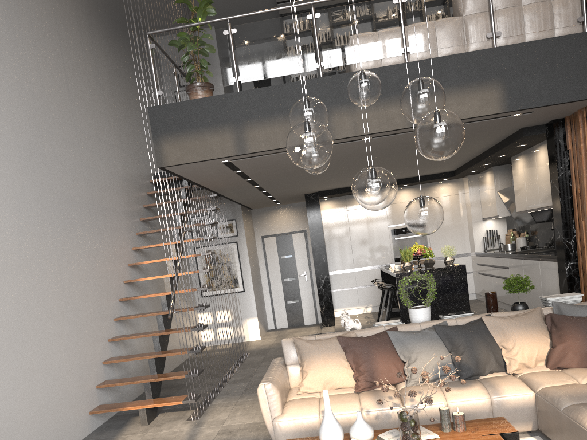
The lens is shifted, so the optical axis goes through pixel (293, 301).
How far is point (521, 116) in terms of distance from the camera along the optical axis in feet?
16.6

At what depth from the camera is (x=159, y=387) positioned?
5.81m

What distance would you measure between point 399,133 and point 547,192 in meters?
2.45

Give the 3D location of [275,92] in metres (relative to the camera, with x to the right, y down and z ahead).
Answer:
(-0.18, -2.04, 4.90)

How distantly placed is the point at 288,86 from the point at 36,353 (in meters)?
3.48

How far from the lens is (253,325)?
32.4 ft

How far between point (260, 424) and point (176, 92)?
3418 mm

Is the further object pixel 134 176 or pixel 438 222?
pixel 134 176

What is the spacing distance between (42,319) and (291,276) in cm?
657

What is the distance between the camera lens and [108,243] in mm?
6417

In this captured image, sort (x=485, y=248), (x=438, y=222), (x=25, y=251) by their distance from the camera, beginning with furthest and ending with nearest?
(x=485, y=248), (x=25, y=251), (x=438, y=222)

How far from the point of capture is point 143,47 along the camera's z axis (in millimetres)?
8792

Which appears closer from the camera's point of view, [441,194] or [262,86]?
[441,194]

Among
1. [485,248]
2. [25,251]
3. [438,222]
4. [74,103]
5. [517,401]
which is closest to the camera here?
[438,222]

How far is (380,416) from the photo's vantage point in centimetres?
384

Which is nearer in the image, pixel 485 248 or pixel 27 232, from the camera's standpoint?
pixel 27 232

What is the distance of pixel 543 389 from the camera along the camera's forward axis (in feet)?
12.1

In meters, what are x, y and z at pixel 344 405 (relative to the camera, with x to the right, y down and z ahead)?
(0.40, 0.81, 3.94)

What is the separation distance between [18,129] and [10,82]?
1.45 feet

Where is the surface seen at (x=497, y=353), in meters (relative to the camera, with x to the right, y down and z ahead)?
(1.71, 0.44, 4.21)

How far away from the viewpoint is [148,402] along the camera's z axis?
546 cm

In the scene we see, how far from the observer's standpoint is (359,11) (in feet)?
15.9

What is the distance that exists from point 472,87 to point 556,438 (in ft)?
10.6
